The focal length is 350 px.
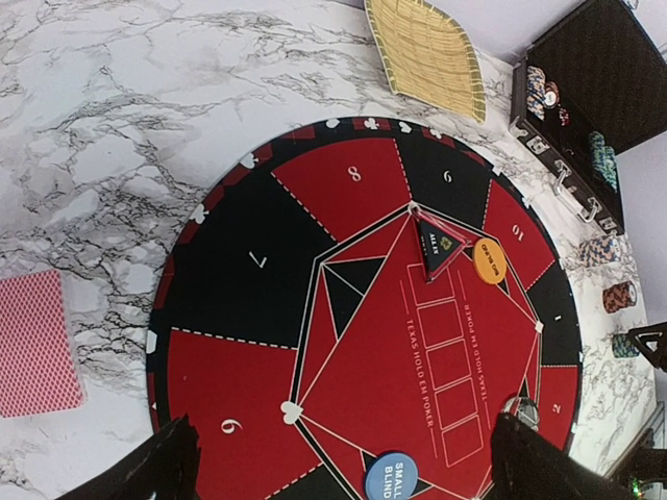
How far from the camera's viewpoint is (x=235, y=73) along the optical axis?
284mm

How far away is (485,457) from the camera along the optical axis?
0.915ft

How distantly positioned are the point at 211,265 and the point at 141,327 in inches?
2.57

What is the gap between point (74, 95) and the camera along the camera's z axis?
217 mm

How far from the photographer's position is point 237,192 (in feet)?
0.833

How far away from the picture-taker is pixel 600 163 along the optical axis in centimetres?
49.9

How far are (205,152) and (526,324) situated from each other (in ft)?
1.173

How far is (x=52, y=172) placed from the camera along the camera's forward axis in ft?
0.653

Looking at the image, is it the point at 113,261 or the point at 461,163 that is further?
the point at 461,163

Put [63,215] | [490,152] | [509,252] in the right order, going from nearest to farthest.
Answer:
1. [63,215]
2. [509,252]
3. [490,152]

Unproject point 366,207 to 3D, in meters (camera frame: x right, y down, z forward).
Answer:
(0.022, -0.042, 0.297)

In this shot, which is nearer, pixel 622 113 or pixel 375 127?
pixel 375 127

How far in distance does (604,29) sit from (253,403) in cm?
69.4

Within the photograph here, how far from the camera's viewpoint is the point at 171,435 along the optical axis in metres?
0.078

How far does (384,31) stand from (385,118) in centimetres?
13.6

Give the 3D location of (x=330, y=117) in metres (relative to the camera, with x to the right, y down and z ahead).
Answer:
(-0.009, -0.131, 0.313)

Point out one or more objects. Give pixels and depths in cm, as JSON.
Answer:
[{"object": "mat", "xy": [261, 271], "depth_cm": 24.6}]

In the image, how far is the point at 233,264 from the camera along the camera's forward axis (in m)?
0.240
